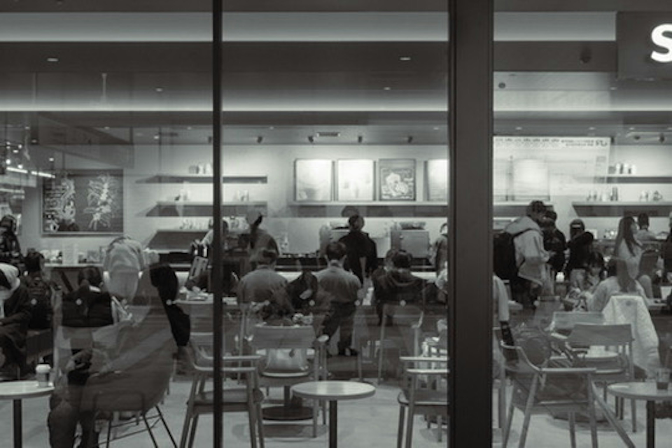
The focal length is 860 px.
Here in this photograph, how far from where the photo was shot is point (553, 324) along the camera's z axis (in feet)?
17.0

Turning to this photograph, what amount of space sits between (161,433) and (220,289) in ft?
6.13

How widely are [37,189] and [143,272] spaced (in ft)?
3.53

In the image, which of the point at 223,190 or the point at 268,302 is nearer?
the point at 223,190

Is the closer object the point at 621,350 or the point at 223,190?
the point at 223,190

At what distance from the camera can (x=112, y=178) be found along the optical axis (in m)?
5.80

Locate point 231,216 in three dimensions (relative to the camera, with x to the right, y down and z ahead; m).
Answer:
(-0.58, -0.04, 4.79)

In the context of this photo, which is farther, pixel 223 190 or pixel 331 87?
pixel 331 87

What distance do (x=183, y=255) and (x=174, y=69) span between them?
4.73ft

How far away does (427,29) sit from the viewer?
19.1 feet

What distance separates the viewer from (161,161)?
19.0ft

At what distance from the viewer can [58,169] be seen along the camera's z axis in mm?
6059

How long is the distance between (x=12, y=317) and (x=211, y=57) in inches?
90.2

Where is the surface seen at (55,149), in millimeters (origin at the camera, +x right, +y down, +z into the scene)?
(-2032, -539, 6246)

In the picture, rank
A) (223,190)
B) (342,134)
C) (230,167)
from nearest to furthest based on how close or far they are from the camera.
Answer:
1. (223,190)
2. (230,167)
3. (342,134)

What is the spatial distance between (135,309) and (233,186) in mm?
1108

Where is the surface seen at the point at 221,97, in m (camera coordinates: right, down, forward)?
(-0.42, -0.46, 3.13)

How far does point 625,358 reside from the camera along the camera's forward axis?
198 inches

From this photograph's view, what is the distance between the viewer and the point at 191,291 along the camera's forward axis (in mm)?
4852

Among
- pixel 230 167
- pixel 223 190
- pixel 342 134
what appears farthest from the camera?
pixel 342 134

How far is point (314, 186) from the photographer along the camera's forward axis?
5.67m

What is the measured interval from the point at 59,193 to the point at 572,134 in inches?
138

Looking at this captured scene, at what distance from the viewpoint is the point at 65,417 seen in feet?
14.8
